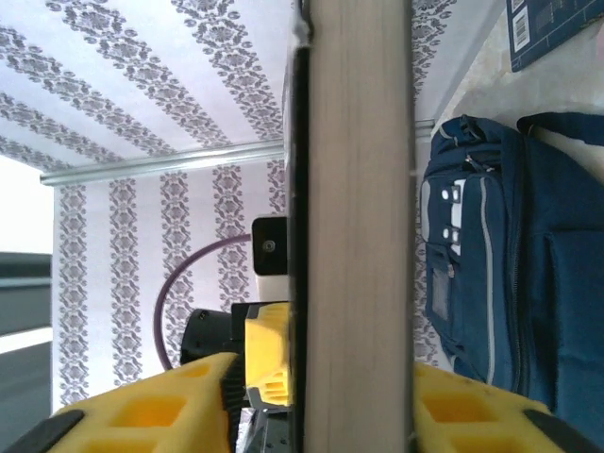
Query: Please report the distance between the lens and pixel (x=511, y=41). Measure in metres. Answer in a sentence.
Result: Pixel (x=511, y=41) has a depth from the camera of 0.386 m.
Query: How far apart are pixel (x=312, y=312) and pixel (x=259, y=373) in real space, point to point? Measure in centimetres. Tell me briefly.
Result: Straight-line distance, pixel (x=312, y=312) to pixel (x=259, y=373): 13.1 cm.
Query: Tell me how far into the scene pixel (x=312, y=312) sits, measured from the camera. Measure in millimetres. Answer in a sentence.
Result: In this image, the depth of pixel (x=312, y=312) is roughly 60 mm.
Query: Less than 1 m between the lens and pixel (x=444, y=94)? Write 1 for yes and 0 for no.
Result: 1
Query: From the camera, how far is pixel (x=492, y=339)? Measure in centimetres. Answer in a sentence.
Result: Pixel (x=492, y=339) appears at a camera distance of 35.4 cm.
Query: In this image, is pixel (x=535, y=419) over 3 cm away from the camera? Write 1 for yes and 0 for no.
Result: 1
